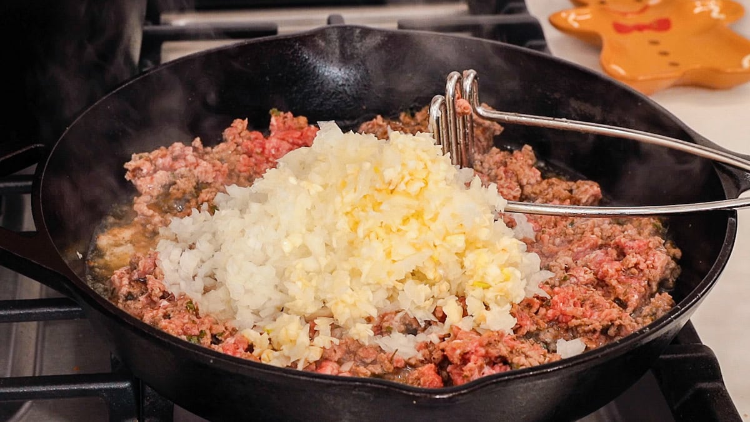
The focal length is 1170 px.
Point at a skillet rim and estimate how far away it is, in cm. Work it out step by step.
Position in the image: (374, 382)
Edge pixels: (48, 240), (725, 261)
Size in pixels = sqrt((725 - 48)^2 + (261 - 240)^2) = 677 px
Real size: about 29.5 cm
Depth = focal length * real size / size in pixels = 1170 * 29.5 / 677 = 51.0 cm
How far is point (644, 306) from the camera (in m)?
0.61
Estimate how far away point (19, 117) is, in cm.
66.9
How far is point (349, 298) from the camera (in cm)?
57.6
